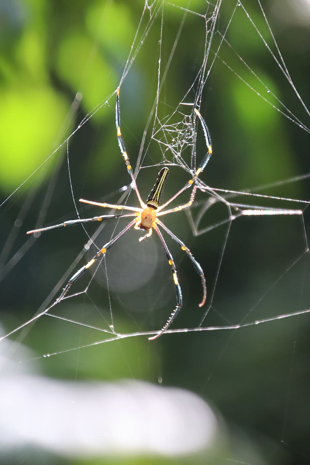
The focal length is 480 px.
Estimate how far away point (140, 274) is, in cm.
29.0
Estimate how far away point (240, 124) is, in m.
0.258
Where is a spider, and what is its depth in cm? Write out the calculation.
Location: (146, 219)
Opposite edges: (149, 340), (194, 109)
Apparent span = sqrt((194 - 149)**2 + (340 - 109)**2) = 235 px
True span ~ 12.0 cm
Distance from the camera = focal length * true span / apparent span = 480 * 12.0 / 235 = 24.5 cm
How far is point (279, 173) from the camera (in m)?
0.260
